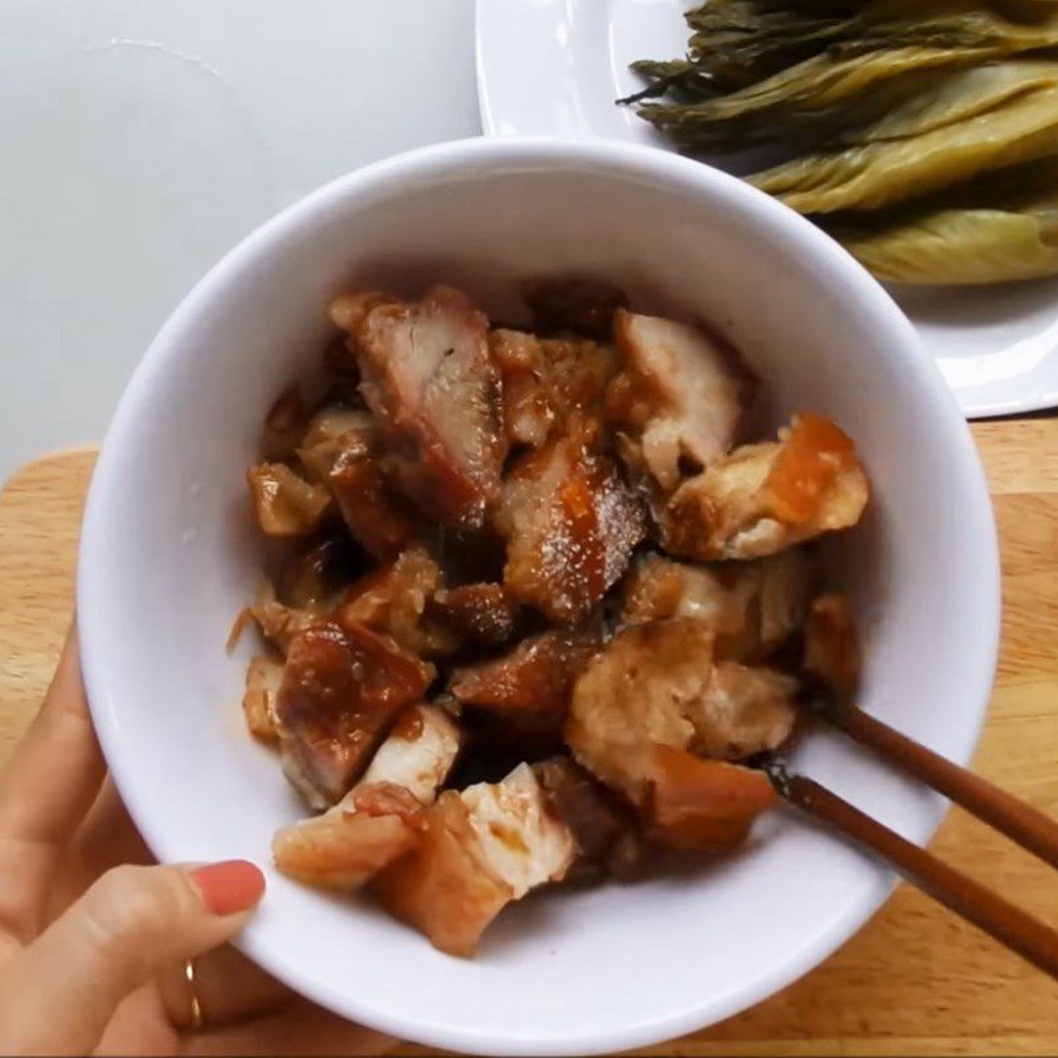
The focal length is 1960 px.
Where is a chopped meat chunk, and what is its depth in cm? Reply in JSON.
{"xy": [437, 404], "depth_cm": 33.8}
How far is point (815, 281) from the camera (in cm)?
32.8
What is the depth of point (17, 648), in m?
0.392
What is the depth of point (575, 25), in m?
0.447
